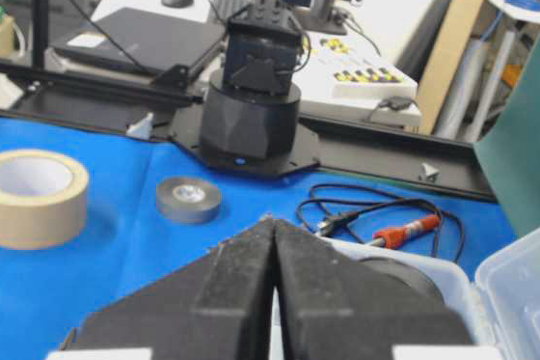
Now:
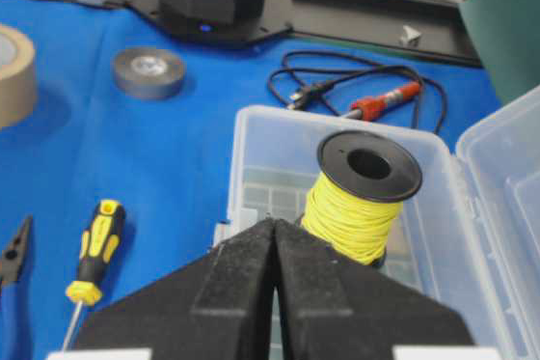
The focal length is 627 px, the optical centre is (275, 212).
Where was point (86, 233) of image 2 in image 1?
hidden
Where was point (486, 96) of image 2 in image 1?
[502, 230]
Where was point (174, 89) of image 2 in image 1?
[210, 215]
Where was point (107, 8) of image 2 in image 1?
[153, 141]
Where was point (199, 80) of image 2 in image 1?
[233, 208]
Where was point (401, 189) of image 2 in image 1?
hidden
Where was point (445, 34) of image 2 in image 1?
[462, 171]
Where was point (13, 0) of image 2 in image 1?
[69, 132]
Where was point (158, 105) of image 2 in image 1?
[195, 229]
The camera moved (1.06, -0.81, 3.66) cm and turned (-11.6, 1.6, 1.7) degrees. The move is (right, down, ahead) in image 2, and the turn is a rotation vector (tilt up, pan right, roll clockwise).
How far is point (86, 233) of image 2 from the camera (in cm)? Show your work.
Match in image 1: hidden, so can't triangulate
Depth ≈ 44.9 cm
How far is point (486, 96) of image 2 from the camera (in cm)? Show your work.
Match in image 1: (502, 230)
Lens distortion: small
With the camera's turn undone = (502, 230) rotated by (11.6, -1.6, -1.7) degrees = (484, 96)
Disparity in x = 484 − 486 = -2 px, too small to triangulate
Depth ≈ 73.0 cm
